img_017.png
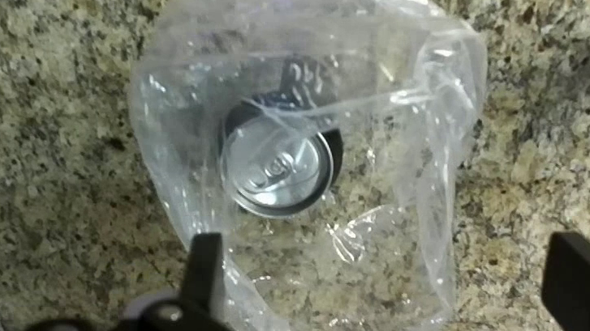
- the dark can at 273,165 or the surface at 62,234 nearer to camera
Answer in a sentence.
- The nearer to the camera, of the dark can at 273,165 and the surface at 62,234, is the dark can at 273,165.
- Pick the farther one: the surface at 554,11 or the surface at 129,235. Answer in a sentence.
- Of the surface at 554,11 and the surface at 129,235, the more distant from the viewpoint is the surface at 129,235.
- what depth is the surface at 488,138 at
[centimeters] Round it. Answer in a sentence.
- Seen from the camera, the surface at 488,138 lies at a depth of 40 cm.
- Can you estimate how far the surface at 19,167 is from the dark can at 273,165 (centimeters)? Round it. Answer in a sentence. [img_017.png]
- The dark can at 273,165 and the surface at 19,167 are 24 cm apart.
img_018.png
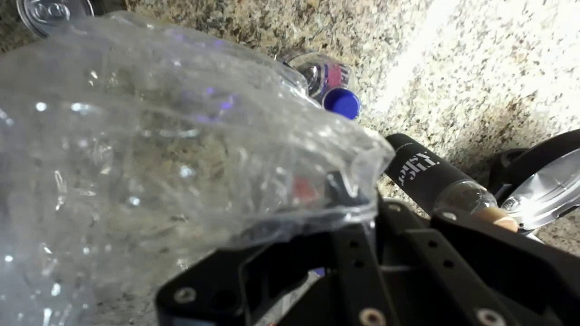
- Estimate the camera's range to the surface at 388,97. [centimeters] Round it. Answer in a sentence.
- The distance between the camera and the surface at 388,97 comes out to 51 cm.
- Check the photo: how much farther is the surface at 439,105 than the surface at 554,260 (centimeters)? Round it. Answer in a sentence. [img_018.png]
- With the surface at 554,260 set to zero depth, the surface at 439,105 sits at 44 cm.
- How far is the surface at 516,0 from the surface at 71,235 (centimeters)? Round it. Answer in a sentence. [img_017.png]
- The surface at 516,0 and the surface at 71,235 are 34 cm apart.
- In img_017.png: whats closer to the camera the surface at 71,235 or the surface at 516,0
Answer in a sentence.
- In the comparison between the surface at 71,235 and the surface at 516,0, the closer to the camera is the surface at 516,0.
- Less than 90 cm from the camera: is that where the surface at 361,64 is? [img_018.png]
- Yes.
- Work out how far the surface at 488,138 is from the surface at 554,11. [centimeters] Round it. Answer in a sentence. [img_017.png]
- A string stretched from the surface at 488,138 to the surface at 554,11 would measure 8 cm.
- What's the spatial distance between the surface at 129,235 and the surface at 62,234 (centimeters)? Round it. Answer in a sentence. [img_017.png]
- The distance from the surface at 129,235 to the surface at 62,234 is 5 cm.
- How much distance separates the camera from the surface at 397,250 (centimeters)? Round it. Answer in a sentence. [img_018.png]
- The range from the camera to the surface at 397,250 is 11 cm.
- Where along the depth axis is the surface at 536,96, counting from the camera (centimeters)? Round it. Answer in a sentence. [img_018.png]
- From the lens, the surface at 536,96 is about 58 cm away.
